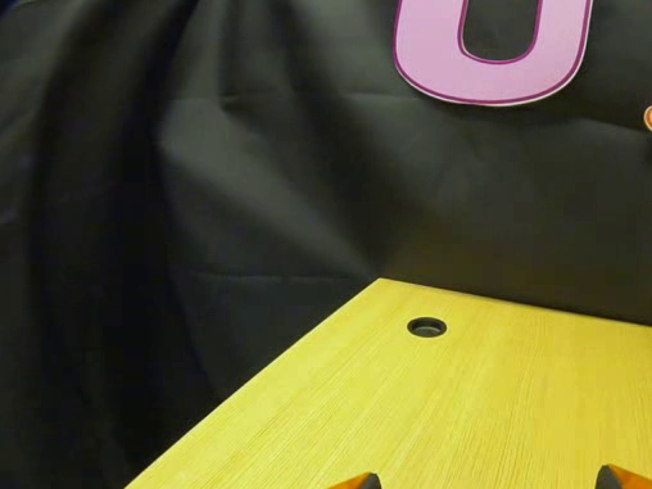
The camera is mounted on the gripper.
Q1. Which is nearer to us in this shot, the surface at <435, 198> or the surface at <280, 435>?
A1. surface at <280, 435>

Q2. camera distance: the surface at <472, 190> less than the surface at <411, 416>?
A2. No

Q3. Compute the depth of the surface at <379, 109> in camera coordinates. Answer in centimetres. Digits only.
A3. 56.7

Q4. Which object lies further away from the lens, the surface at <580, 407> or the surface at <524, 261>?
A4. surface at <524, 261>

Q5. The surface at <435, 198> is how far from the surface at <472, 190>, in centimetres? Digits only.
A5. 5.5

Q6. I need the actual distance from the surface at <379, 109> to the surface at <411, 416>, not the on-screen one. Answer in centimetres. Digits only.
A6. 45.8

